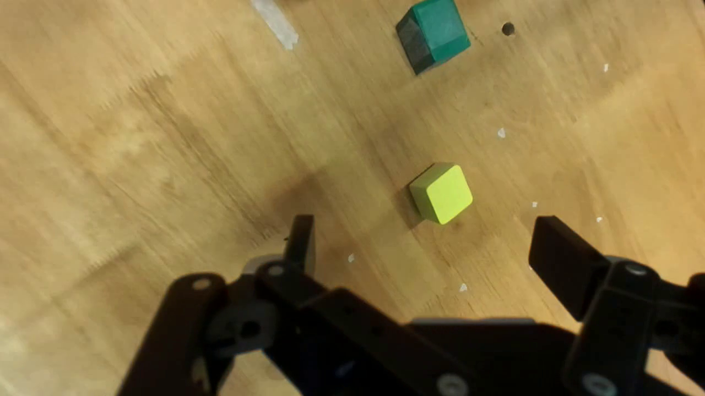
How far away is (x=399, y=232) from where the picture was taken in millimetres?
306

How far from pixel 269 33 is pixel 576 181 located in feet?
0.857

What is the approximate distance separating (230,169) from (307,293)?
199 millimetres

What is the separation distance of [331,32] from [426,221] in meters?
0.154

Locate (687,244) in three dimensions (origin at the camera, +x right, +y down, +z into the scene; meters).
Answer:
(0.285, 0.039, 0.346)

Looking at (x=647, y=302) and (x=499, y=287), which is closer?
(x=647, y=302)

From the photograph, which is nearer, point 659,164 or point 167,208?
point 167,208

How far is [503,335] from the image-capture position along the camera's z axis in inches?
3.59

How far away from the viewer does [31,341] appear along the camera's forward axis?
271 mm

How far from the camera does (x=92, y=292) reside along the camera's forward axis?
0.901 feet

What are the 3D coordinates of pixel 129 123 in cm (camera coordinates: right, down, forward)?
(-14.9, -5.1, 26.8)

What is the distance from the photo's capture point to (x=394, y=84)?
29.4 cm

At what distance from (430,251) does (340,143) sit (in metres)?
0.108

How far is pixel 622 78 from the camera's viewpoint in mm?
321

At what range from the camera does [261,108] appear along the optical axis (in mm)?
281

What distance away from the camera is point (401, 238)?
30.6cm

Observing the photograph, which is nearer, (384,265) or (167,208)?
(167,208)

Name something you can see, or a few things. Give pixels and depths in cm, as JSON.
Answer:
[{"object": "yellow cube", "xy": [444, 194], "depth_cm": 26.9}]
